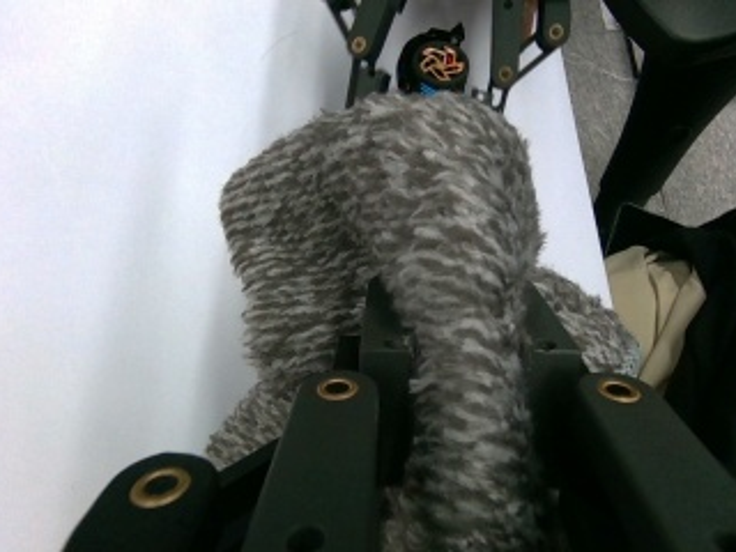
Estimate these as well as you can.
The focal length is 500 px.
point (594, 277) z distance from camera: 22.6 centimetres
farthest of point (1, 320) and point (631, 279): Point (631, 279)
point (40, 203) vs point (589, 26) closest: Point (40, 203)
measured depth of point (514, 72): 18.5 centimetres
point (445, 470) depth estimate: 6.7 centimetres
